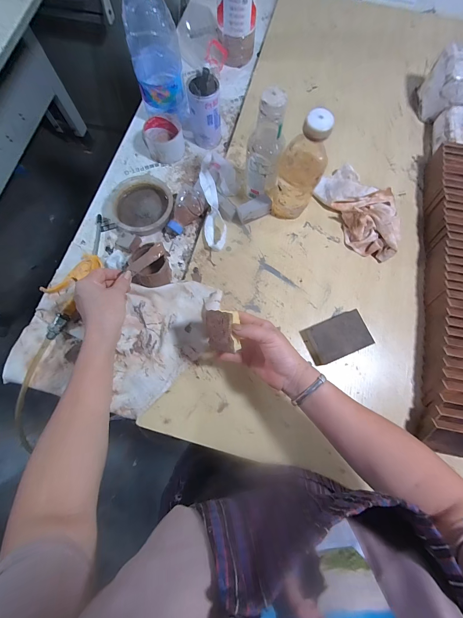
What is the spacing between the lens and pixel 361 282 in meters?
0.529

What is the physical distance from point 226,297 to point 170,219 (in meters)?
0.202

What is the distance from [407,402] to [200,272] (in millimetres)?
446

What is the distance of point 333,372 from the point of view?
1.589 ft

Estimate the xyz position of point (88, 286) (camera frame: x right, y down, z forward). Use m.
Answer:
(-0.203, -0.032, 0.379)

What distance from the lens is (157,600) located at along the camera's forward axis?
177 mm

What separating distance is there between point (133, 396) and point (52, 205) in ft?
5.424

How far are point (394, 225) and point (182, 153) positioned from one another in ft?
1.603

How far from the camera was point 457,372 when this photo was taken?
0.429m

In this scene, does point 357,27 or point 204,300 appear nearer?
point 204,300

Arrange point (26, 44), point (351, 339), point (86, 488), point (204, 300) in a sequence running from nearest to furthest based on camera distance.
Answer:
point (86, 488) → point (351, 339) → point (204, 300) → point (26, 44)

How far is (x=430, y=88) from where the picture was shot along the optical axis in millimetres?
601

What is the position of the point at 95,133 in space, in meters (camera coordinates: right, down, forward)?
(-0.882, -1.138, 1.739)

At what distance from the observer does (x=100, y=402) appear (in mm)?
345

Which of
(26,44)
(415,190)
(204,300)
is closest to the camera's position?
(204,300)

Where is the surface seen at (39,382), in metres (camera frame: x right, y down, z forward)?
(-0.352, 0.135, 0.491)

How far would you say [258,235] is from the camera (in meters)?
0.552

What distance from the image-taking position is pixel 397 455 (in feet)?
0.997

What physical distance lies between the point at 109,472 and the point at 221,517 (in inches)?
49.80

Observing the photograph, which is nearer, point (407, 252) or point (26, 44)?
point (407, 252)

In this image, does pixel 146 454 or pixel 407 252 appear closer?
pixel 407 252

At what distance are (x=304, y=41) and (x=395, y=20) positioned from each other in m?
0.276

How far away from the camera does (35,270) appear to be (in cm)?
156.3
